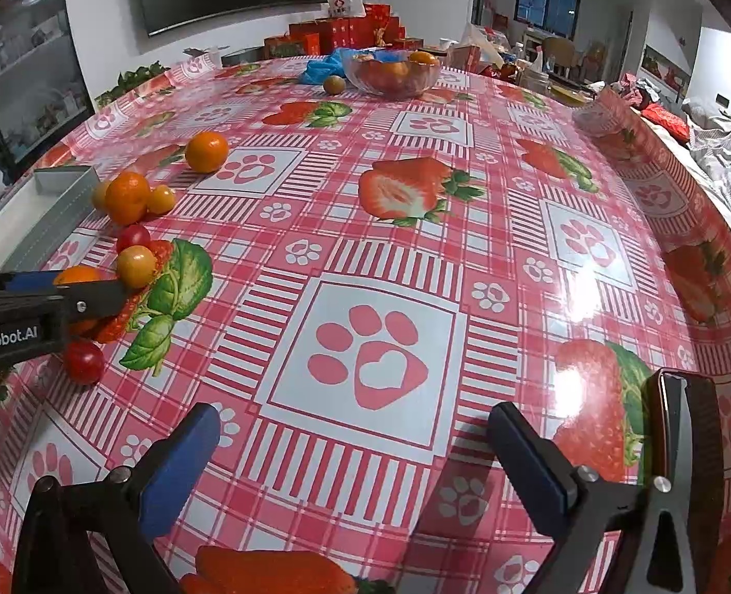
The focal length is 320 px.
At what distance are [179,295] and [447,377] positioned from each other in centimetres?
13.4

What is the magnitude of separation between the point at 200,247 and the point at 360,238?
0.092 metres

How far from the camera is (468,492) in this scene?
0.306 feet

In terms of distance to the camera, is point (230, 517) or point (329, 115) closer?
point (230, 517)

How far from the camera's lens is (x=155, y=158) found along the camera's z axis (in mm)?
245

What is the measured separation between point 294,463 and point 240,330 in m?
0.063

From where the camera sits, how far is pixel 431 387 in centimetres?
11.8

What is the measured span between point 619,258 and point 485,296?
132 mm

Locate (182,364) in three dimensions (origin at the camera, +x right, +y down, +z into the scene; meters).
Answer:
(-0.080, 0.029, 0.120)

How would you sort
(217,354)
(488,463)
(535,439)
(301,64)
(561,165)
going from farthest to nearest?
(301,64), (561,165), (217,354), (488,463), (535,439)

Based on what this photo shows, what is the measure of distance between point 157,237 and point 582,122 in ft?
1.851

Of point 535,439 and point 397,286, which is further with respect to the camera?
point 397,286

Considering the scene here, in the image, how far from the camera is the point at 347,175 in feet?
0.677

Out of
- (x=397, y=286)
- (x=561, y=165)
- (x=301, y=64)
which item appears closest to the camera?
(x=397, y=286)

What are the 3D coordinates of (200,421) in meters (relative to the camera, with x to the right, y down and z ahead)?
(-0.053, 0.039, 0.087)

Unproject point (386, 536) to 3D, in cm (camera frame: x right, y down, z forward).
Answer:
(0.8, 7.9, 8.3)

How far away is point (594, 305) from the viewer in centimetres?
14.7

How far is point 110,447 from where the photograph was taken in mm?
93

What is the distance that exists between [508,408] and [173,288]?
0.164 m

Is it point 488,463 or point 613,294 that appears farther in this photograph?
point 613,294

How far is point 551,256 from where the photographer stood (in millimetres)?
168

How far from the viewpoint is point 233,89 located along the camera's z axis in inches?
14.94

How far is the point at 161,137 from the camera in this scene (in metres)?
0.278
